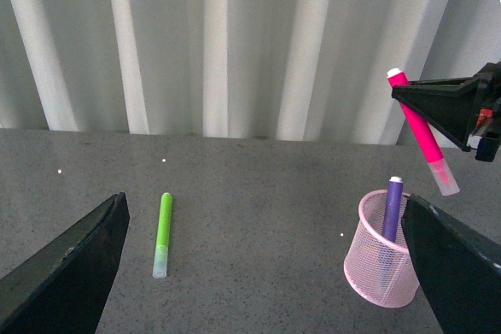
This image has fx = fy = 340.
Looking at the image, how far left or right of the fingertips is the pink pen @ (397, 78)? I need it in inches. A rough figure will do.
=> 5 inches to the right
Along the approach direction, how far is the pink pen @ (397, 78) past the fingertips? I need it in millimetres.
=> 203 millimetres
